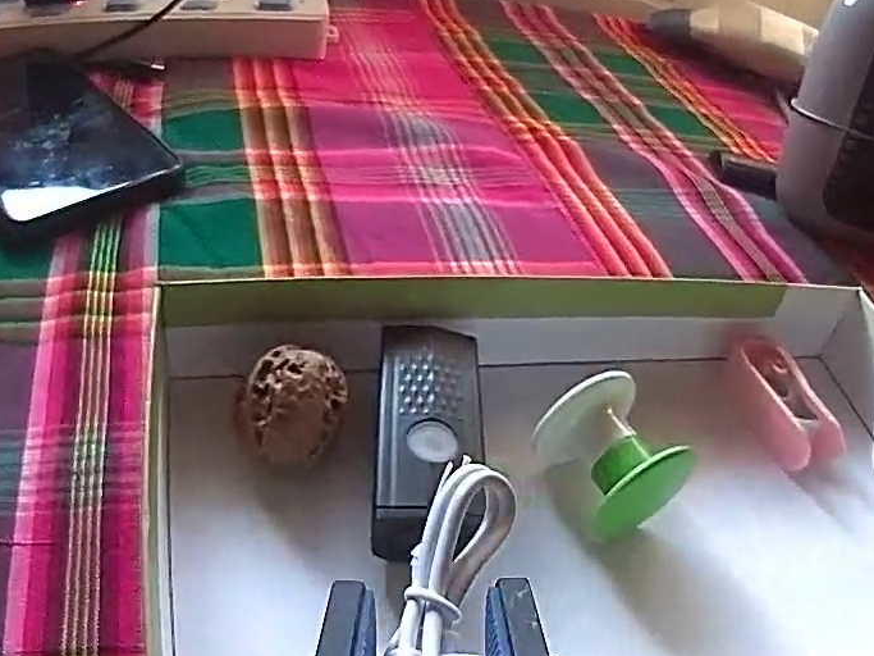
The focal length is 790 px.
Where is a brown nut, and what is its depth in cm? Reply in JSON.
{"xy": [291, 405], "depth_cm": 19.0}
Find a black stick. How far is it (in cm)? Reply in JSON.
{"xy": [425, 431], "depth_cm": 19.2}
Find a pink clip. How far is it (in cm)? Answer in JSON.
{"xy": [787, 405], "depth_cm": 24.4}
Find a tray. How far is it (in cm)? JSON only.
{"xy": [813, 303], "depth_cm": 25.7}
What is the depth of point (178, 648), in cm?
16.5
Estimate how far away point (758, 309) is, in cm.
25.2
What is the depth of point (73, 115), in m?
0.300
